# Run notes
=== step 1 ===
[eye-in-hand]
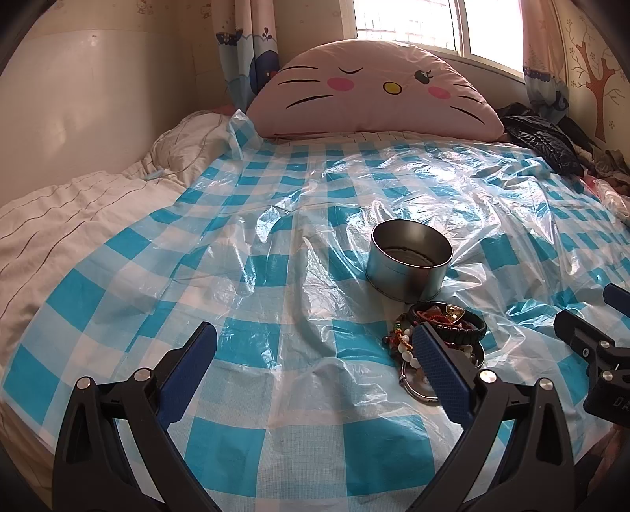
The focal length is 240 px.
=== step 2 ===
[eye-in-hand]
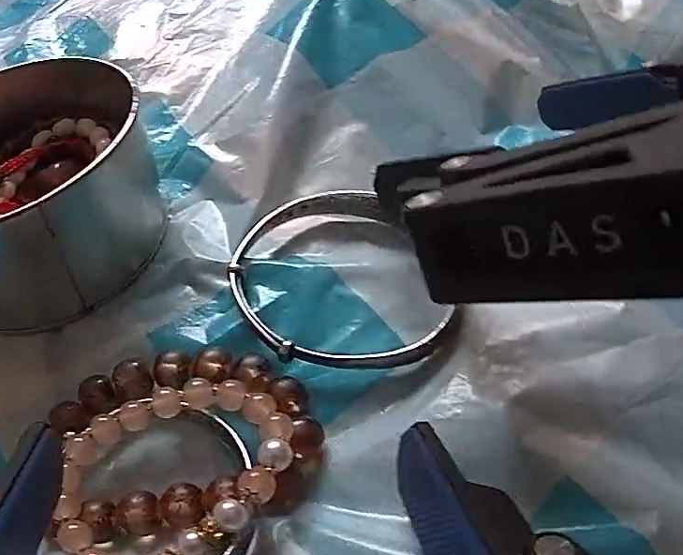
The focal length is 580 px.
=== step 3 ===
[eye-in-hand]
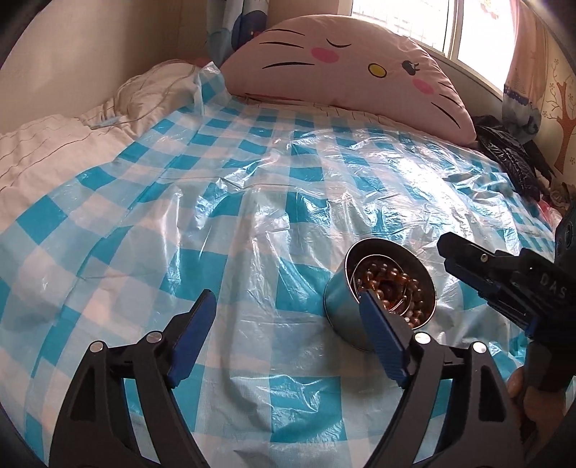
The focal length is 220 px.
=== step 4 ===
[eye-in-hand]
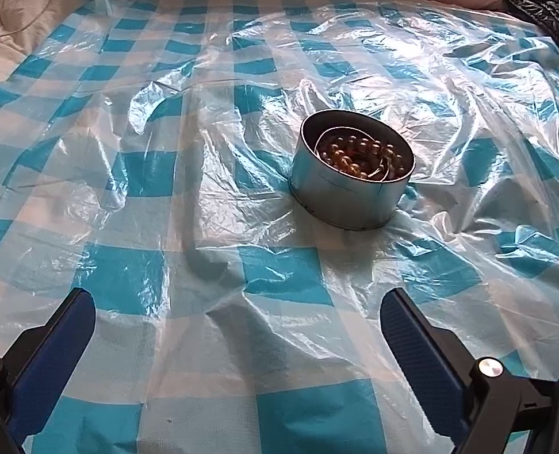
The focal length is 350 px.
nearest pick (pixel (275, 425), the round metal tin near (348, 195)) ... Pixel (275, 425).
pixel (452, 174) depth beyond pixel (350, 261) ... 6.2 cm.
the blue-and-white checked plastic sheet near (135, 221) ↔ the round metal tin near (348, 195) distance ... 15.5 cm.
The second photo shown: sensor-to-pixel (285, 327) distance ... 16.0 cm.
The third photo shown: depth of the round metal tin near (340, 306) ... 16.6 cm.
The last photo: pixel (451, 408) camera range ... 7.0 cm.
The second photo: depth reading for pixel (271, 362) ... 15.3 cm.
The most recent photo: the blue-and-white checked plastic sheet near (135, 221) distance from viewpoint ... 24.4 cm.
